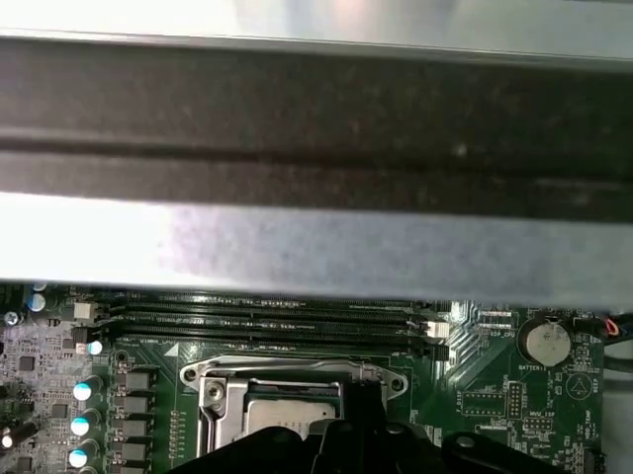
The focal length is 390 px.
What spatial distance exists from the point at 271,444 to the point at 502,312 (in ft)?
0.42

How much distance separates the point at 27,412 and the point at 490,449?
7.55 inches

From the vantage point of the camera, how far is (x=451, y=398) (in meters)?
0.18

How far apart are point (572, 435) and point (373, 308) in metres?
0.11

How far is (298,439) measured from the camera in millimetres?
100

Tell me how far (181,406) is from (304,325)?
0.07 metres

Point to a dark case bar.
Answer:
(316, 129)

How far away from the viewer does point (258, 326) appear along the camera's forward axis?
0.18 metres

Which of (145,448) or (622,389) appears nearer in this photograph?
(145,448)

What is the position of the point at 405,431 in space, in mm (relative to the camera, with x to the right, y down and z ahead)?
(25, 51, 107)

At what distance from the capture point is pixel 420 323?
173 mm

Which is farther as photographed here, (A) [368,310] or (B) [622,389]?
(B) [622,389]

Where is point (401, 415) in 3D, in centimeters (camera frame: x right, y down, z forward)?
(3.9, 7.8, 17.8)

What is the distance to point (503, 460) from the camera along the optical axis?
94 mm

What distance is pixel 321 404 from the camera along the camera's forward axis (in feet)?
0.56

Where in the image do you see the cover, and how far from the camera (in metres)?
[233,406], 0.170 metres

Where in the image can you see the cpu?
(282, 418)

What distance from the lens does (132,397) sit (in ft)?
0.56

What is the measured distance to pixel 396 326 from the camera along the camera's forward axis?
6.94 inches
